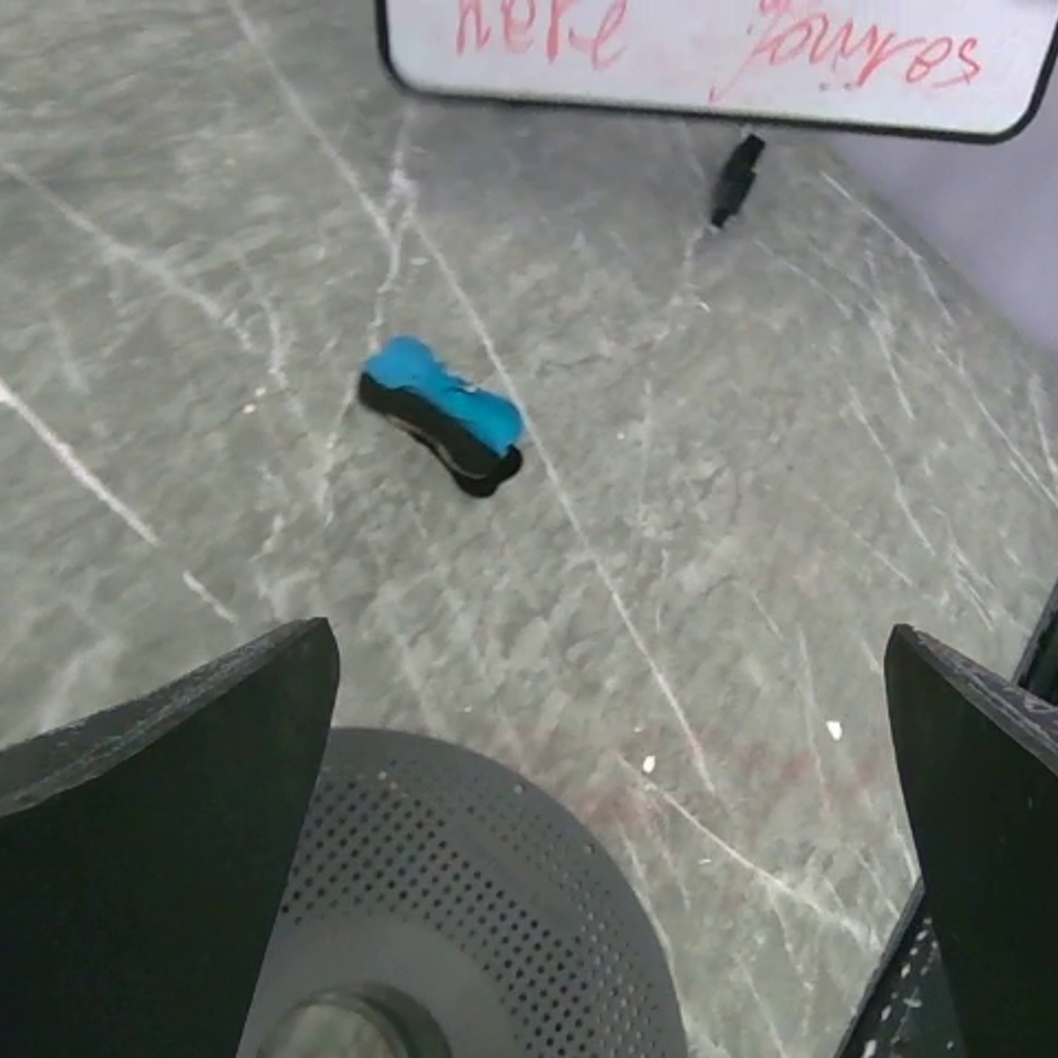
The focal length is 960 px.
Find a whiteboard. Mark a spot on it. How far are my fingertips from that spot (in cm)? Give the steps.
Where the fingertips would meet: at (608, 646), depth ≈ 14.9 cm
Whiteboard: at (913, 67), depth ≈ 42.6 cm
Forward = object depth − fingertip depth = 42.6 − 14.9 = 27.7 cm
Right of the fingertips ≈ 12.6 cm
Down from the fingertips ≈ -22.8 cm
Distance = √(forward² + right² + down²) = √(27.7² + 12.6² + (-22.8)²) = 38.0 cm
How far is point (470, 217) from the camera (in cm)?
52.3
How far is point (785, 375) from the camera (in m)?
0.58
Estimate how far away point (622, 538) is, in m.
0.46
